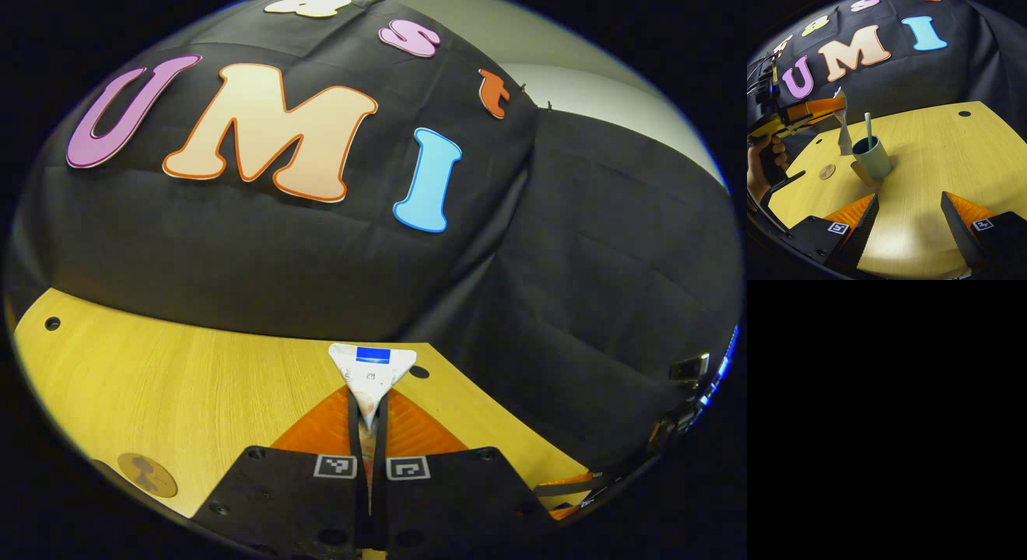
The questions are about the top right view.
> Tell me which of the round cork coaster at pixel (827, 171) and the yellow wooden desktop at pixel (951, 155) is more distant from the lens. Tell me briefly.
The round cork coaster lies farther out.
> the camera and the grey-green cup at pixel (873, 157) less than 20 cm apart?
Nope
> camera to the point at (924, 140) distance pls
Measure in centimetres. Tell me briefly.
Looks like 38.9 cm.
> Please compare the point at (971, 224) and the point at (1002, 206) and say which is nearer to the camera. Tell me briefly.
The closer one is the point at (971, 224).
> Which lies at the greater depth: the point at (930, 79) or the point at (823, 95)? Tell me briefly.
That would be the point at (823, 95).
